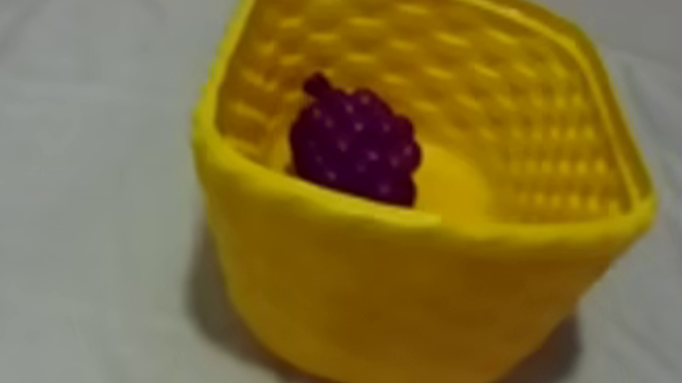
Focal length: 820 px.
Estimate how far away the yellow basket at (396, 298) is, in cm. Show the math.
Real size ~ 16.1 cm
Edges: (199, 105), (612, 260)
Size in pixels = sqrt((612 - 199)**2 + (260 - 105)**2) = 441 px
Distance = focal length * real size / size in pixels = 820 * 16.1 / 441 = 29.9 cm
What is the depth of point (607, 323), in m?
0.407
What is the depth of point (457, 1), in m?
0.430
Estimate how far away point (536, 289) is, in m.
0.293
